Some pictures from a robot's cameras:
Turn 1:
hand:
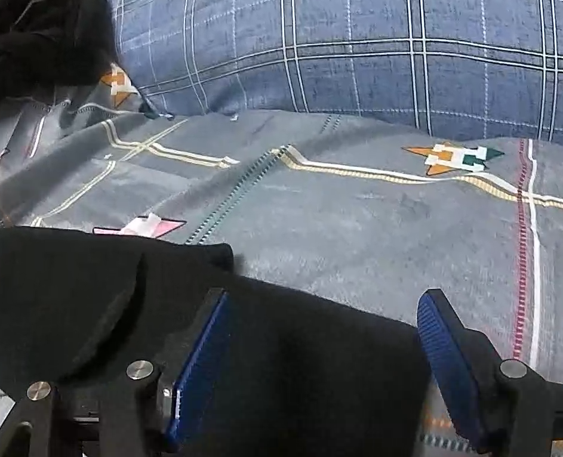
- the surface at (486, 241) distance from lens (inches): 8.8
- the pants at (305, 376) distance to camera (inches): 6.0
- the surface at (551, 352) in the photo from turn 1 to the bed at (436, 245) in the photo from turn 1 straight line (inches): 4.2
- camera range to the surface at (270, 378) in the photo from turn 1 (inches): 6.0
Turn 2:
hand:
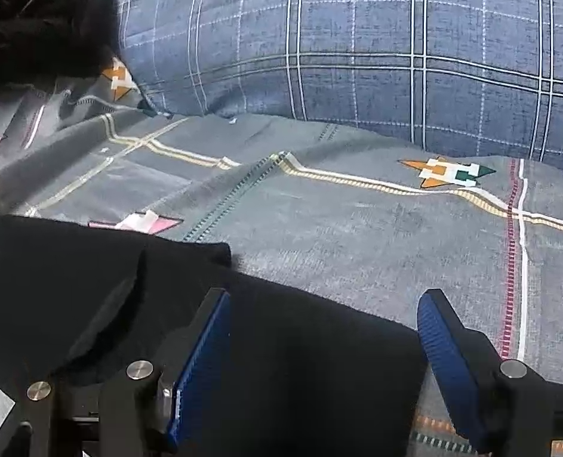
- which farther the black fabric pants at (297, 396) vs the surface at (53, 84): surface at (53, 84)
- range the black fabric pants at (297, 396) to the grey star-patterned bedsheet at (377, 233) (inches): 5.8
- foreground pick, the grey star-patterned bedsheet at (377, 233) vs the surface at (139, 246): surface at (139, 246)
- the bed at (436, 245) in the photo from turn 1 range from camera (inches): 9.0
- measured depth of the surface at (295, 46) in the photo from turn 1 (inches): 16.1
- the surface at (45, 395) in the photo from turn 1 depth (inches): 2.7
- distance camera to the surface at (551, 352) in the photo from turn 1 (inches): 6.1
